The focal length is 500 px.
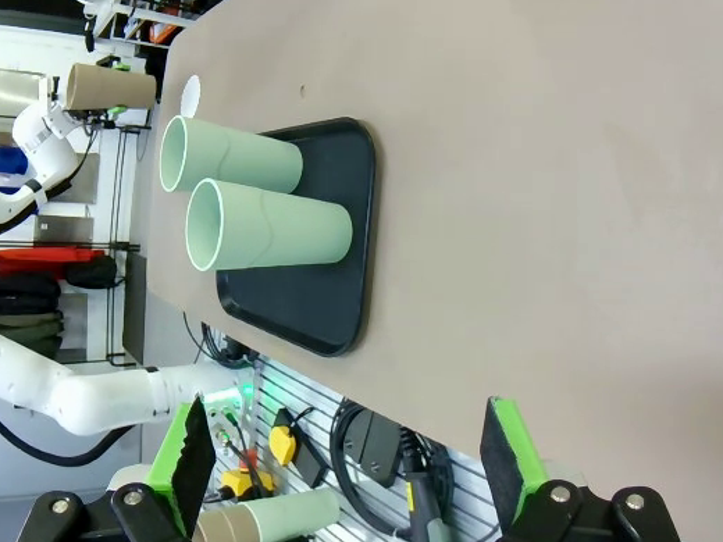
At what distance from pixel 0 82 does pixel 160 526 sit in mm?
4495

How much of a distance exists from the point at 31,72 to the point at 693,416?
179.74 inches

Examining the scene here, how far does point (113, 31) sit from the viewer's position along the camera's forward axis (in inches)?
119.19

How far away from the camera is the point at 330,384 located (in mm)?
564

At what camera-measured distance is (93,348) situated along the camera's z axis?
400.9 centimetres

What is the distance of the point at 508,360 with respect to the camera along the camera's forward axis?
39.3 cm

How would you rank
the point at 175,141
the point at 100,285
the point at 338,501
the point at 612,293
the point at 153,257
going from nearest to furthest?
the point at 612,293 → the point at 175,141 → the point at 338,501 → the point at 153,257 → the point at 100,285

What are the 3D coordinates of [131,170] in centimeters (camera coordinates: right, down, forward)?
(-197.3, -87.5, 395.9)

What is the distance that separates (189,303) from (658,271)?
77.7cm

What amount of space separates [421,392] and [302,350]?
0.19m

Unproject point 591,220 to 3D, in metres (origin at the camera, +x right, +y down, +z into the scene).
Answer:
(0.168, -0.037, 0.340)

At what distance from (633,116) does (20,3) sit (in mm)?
4735

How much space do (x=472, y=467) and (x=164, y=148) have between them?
54.9 cm

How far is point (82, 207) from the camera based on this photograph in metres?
3.73

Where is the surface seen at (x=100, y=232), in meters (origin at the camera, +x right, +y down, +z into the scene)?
(-2.205, -0.329, 3.863)

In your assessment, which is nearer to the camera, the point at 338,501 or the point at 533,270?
the point at 533,270

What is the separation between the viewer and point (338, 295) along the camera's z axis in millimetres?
553

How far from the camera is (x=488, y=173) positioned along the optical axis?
40.9 centimetres

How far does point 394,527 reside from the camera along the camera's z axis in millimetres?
684

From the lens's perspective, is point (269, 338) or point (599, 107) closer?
point (599, 107)

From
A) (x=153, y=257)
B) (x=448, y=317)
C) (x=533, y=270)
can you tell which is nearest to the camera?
(x=533, y=270)

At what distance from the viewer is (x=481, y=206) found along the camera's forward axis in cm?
41.5

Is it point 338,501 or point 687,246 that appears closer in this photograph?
point 687,246
